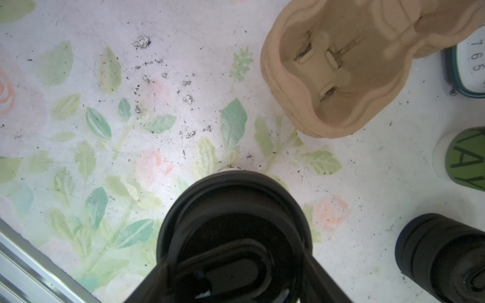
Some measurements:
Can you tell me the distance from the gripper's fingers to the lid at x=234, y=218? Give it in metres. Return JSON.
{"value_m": 0.027}
